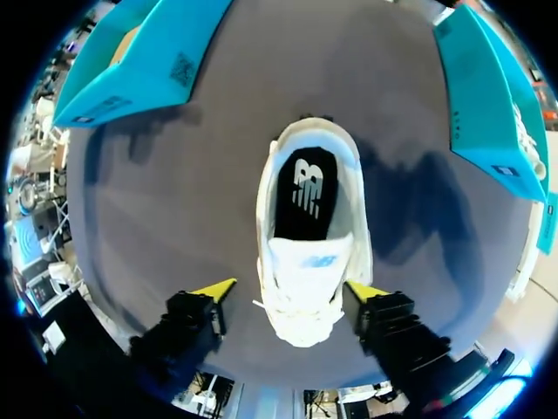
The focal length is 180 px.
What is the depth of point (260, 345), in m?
0.290
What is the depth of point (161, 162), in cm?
22.1
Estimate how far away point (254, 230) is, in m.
0.238
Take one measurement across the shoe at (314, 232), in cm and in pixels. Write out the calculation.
Physical size: about 8.8 cm
Endpoints: (258, 231), (369, 233)
Apparent size = sqrt((369 - 258)^2 + (233 - 231)^2) = 111 px
